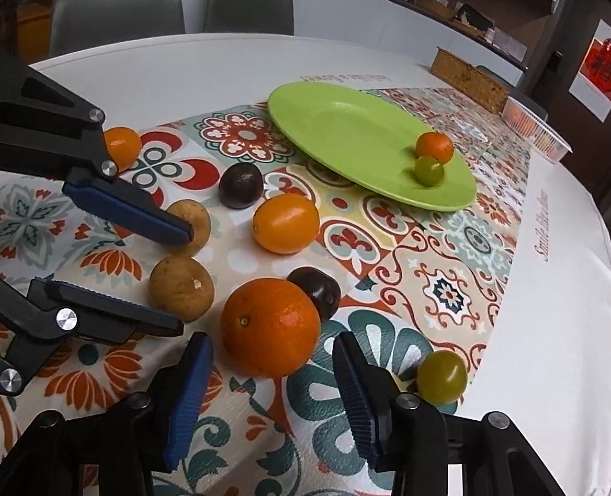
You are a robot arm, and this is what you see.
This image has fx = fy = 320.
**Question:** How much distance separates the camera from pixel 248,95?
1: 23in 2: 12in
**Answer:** 2

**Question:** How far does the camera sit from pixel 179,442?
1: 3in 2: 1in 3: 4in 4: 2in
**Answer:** 1

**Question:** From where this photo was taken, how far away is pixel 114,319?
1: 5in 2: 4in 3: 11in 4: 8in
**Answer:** 2

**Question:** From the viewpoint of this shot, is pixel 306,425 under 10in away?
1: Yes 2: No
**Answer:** 1

